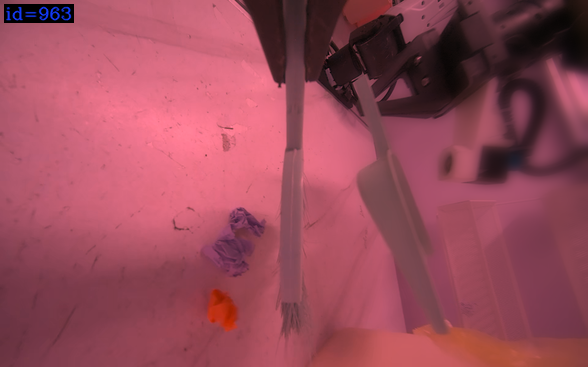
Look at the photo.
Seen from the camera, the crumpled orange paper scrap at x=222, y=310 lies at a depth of 17.2 centimetres.
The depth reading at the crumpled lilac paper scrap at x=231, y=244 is 19.4 centimetres.
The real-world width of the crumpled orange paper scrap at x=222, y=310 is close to 2.5 centimetres.
